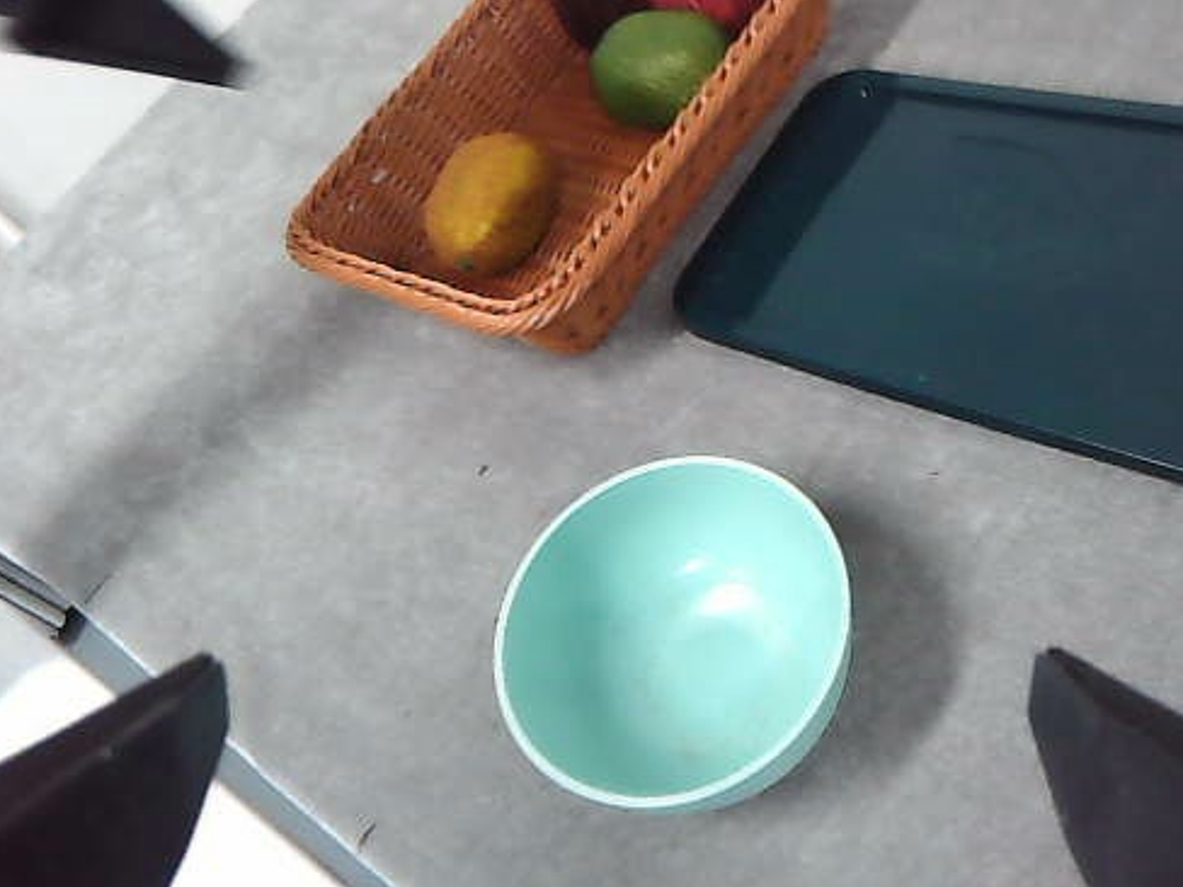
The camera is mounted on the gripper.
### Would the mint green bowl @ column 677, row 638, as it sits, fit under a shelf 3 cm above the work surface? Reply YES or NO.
NO

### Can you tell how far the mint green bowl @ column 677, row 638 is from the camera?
Maybe 39.8 cm.

